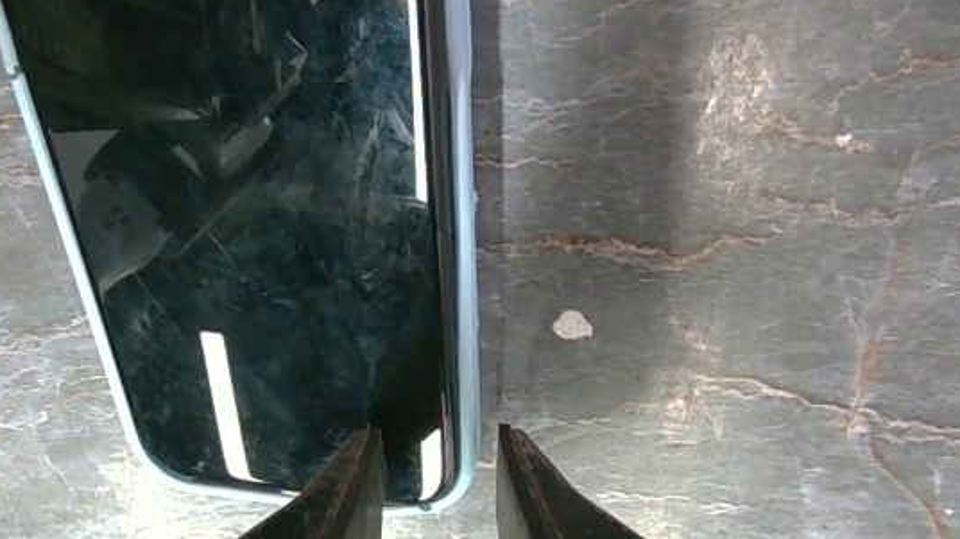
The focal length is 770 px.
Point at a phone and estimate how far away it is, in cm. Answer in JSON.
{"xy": [239, 58], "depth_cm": 12.1}
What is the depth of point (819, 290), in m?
0.14
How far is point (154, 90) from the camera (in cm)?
12.5
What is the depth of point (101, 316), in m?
0.15
